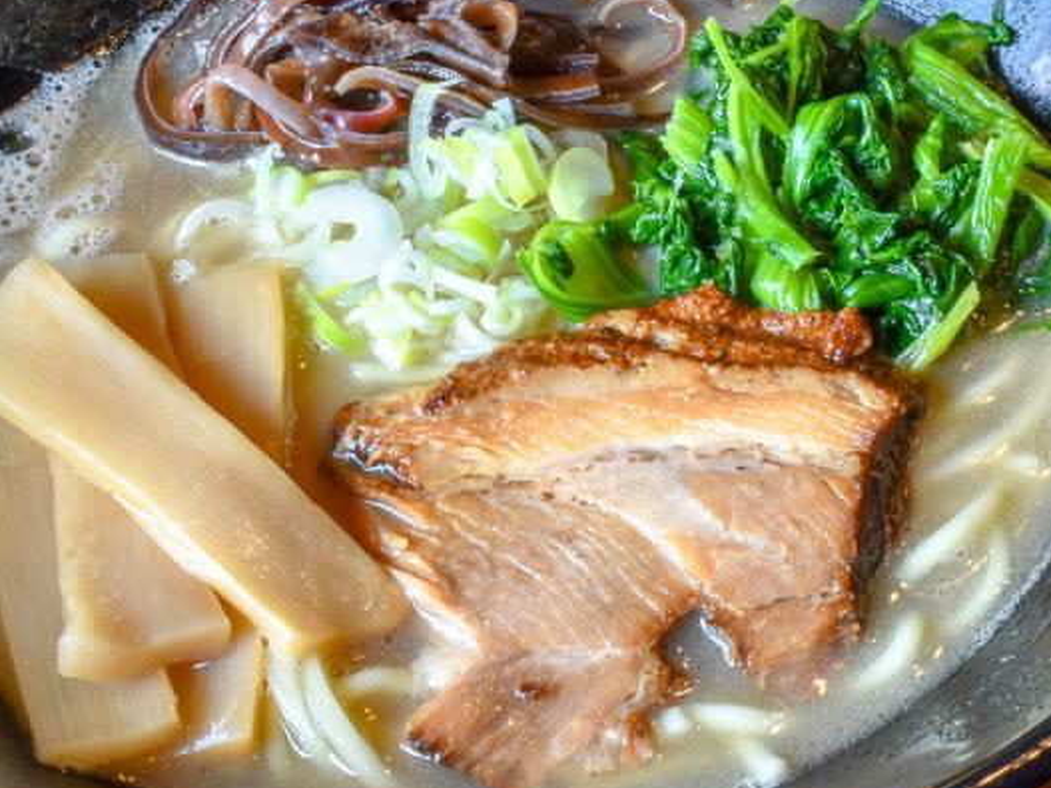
Input: Quick one: the surface at <497, 248> or the chashu pork slice, which is farther out from the camera?
[A] the surface at <497, 248> [B] the chashu pork slice
Output: A
Input: Quick one: the surface at <242, 565> or the green leafy vegetable @ <850, 188>, which is farther out from the camera?
[A] the green leafy vegetable @ <850, 188> [B] the surface at <242, 565>
Output: A
Input: Quick one: the surface at <461, 641> or the surface at <304, 172>, which is farther out from the camera?
[A] the surface at <304, 172> [B] the surface at <461, 641>
Output: A
Input: Depth to the bamboo shoot @ <162, 459>, please.
[A] 25.7 centimeters [B] 15.2 centimeters
Output: A
